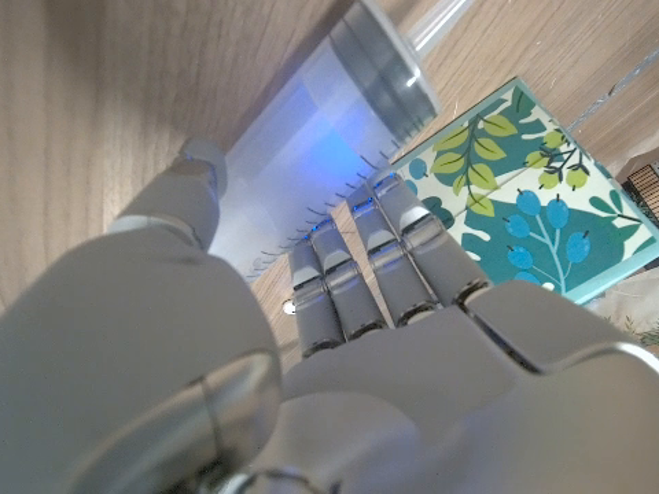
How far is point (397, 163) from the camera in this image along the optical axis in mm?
213

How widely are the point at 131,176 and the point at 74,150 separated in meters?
0.021

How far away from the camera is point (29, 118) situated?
11.7 cm

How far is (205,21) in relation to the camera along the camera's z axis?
0.358 ft

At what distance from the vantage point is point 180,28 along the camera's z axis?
0.109 meters

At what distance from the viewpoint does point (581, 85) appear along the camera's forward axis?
227mm

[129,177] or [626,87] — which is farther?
[626,87]

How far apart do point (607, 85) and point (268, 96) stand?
0.964 ft

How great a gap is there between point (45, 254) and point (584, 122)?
0.427 m

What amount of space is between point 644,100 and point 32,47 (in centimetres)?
47.9

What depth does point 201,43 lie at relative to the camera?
0.114m

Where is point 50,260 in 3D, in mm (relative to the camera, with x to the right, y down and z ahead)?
(-139, 6, 172)

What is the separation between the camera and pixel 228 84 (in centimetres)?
12.9

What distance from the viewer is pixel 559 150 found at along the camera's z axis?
0.162 metres

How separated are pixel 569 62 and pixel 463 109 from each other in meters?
0.085

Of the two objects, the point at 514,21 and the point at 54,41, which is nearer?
the point at 54,41

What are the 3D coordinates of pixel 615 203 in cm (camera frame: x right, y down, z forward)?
(15.1, -2.1, 14.5)

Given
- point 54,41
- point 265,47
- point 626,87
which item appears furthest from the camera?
point 626,87

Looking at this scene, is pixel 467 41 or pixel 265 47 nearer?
pixel 265 47

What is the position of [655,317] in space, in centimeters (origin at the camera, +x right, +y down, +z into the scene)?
(47.3, 9.4, 39.1)

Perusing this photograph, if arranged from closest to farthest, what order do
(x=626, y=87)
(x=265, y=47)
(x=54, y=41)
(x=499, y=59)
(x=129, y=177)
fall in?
1. (x=54, y=41)
2. (x=265, y=47)
3. (x=129, y=177)
4. (x=499, y=59)
5. (x=626, y=87)

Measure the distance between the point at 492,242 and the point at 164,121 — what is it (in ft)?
0.560

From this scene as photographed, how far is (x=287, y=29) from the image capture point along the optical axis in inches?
4.71
